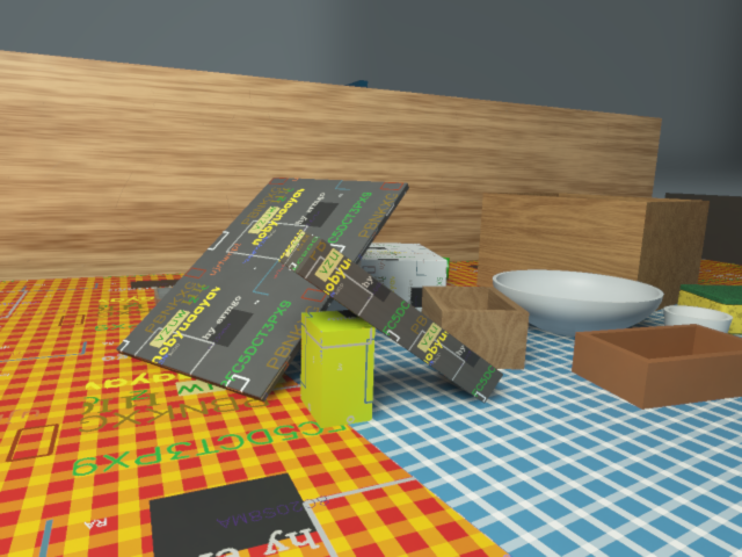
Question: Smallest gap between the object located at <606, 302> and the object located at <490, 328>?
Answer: 13mm

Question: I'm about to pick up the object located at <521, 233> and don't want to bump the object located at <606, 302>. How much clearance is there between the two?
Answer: 11mm

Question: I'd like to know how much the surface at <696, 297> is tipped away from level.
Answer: 88°

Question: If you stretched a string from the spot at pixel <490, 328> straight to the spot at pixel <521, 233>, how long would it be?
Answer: 293mm

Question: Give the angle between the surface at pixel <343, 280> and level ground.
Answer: 90°

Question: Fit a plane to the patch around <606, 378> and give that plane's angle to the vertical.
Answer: 0°

